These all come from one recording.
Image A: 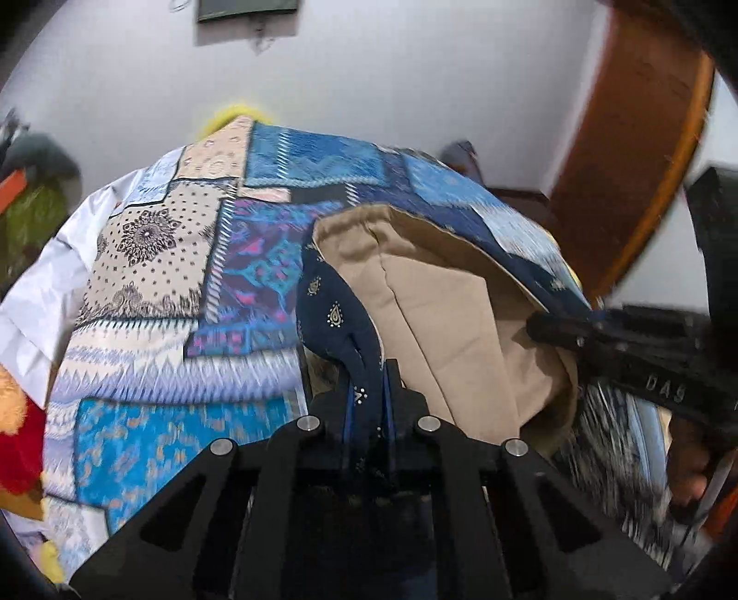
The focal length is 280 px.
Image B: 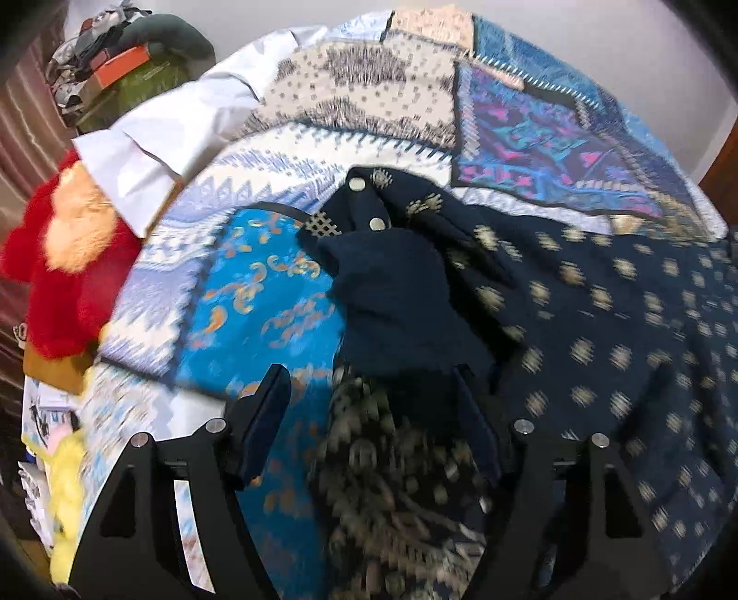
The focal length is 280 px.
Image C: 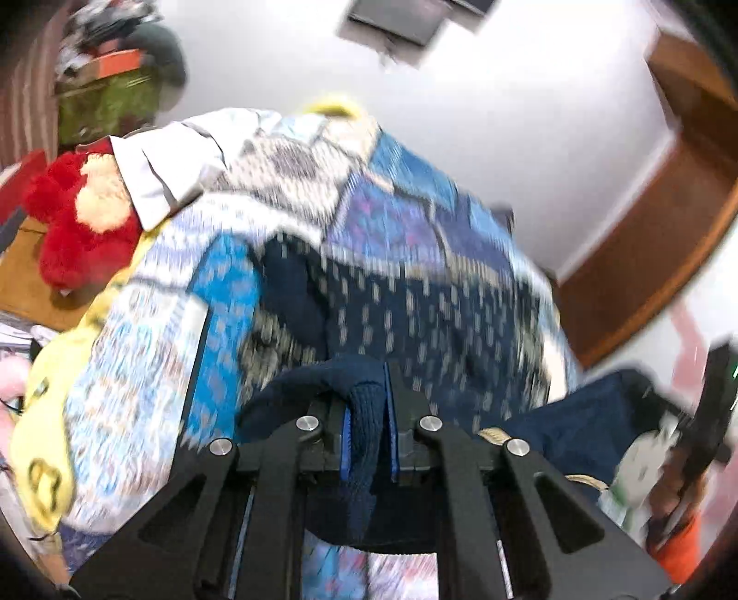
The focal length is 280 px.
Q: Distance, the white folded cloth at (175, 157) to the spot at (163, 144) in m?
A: about 0.046 meters
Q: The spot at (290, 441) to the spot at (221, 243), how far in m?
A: about 0.322 meters
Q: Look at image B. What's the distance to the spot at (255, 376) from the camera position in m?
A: about 0.131 meters
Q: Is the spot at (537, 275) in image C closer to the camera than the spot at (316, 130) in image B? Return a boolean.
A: false
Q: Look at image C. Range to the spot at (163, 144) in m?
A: about 0.354 meters
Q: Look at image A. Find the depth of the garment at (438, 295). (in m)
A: about 0.155 meters
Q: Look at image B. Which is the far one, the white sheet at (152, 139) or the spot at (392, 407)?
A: the white sheet at (152, 139)
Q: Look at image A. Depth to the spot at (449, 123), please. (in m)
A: about 1.280 meters
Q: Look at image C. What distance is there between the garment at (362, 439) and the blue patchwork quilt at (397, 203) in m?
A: about 0.598 meters
